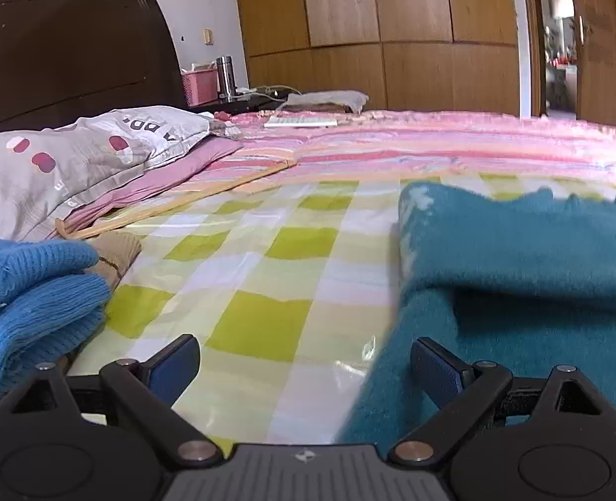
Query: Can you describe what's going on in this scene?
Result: A black gripper is reaching over a bed covered with a checked sheet and a pink striped cover. Folded teal and blue fabrics lie on the bed, with a patterned pillow off to the left. Wooden cupboard doors and a dark headboard can be seen in the background.
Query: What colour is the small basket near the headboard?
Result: Pink.
Query: Which is further off, the striped pink bedspread located at (451, 138) or the pillow located at (53, 163)?
Result: striped pink bedspread
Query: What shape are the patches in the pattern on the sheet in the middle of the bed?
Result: They are four-sided checks, like squares or rectangles.
Query: How much distance separates the camera from the blue knitted garment located at (4, 297)? Report lengths in centimetres.
Result: 14.5
Query: How far away from the viewer does the point at (292, 3) sit? Report lengths in centimetres.
Result: 184.4
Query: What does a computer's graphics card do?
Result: It processes and produces the images that are shown on the screen.
